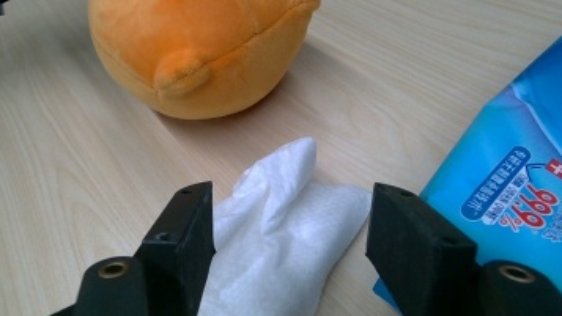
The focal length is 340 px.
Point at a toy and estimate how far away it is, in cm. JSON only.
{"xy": [195, 51], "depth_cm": 17.3}
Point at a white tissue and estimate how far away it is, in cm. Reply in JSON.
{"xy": [288, 219], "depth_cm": 16.2}
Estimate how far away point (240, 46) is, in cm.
17.8
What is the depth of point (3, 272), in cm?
20.0
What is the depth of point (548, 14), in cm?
24.3
